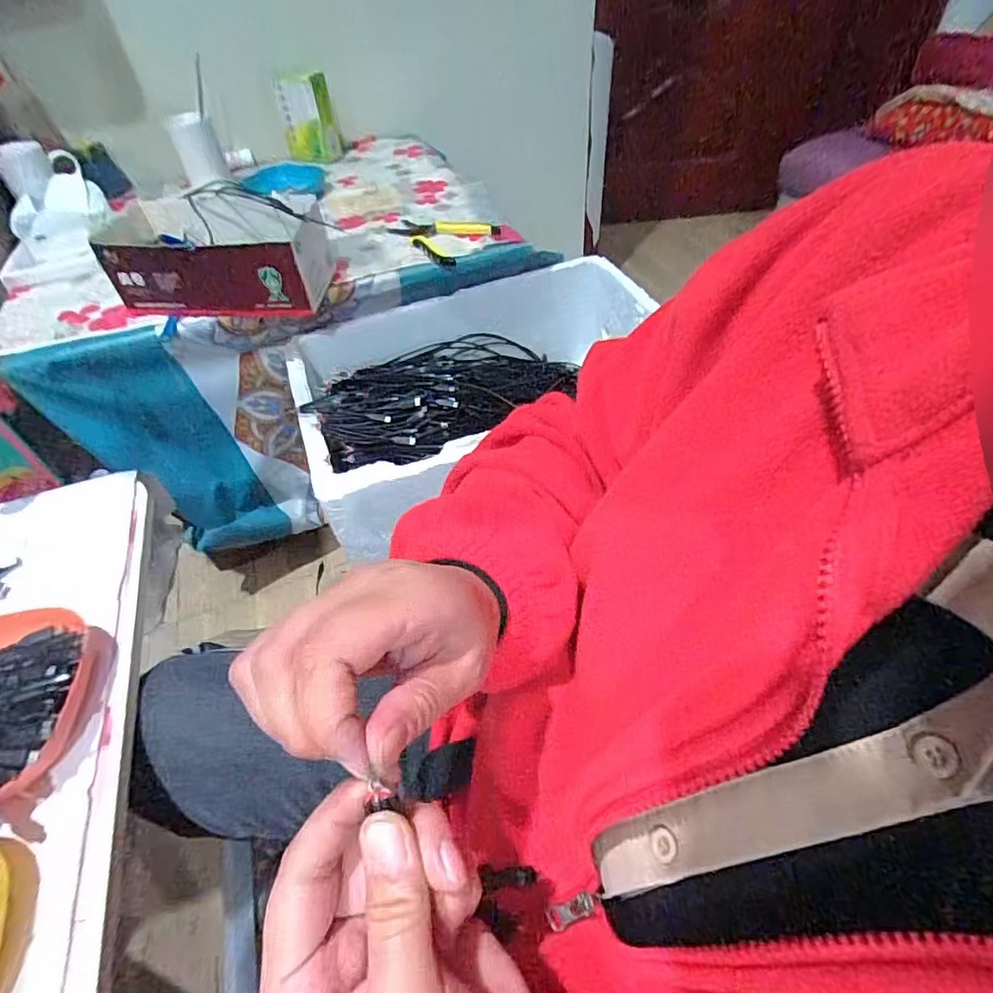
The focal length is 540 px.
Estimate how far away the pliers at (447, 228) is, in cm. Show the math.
Edges: (386, 231), (501, 232)
Actual size across the line of sight ~ 17.4 cm
Size in the image = sqrt((501 - 386)**2 + (232 - 231)**2) = 115 px
Distance = focal length * actual size / size in the image = 540 * 17.4 / 115 = 81.7 cm
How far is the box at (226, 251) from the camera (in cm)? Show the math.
Edges: (92, 251), (333, 252)
Actual size across the line of sight ~ 31.1 cm
Size in the image = sqrt((333 - 92)**2 + (252 - 251)**2) = 241 px
Distance = focal length * actual size / size in the image = 540 * 31.1 / 241 = 69.7 cm
